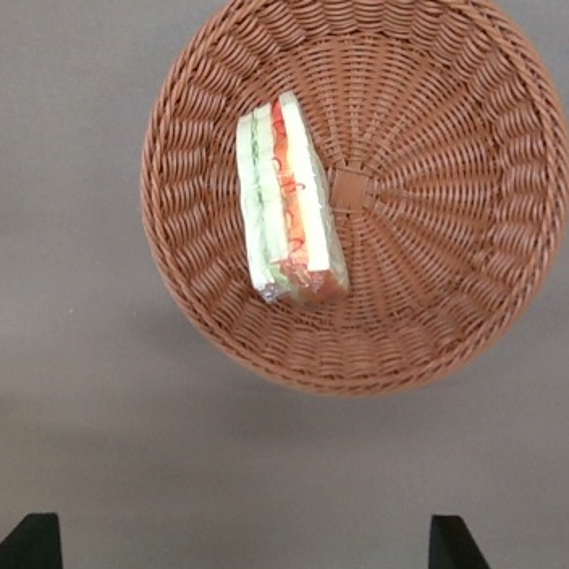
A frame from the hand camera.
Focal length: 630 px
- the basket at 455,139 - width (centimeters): 29.1
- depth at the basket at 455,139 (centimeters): 45.0
